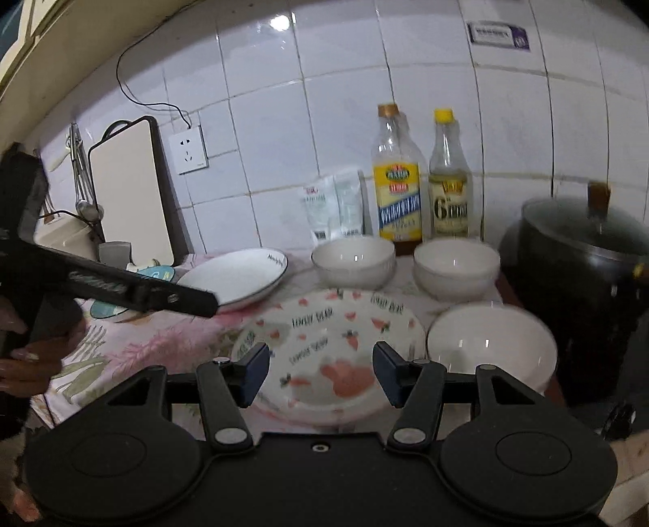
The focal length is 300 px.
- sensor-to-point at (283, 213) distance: 0.60 meters
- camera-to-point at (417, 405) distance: 0.07 meters
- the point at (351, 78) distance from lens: 0.44 meters
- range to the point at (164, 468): 0.04 meters
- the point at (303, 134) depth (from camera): 0.51 meters
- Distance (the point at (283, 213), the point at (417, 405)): 0.56 meters
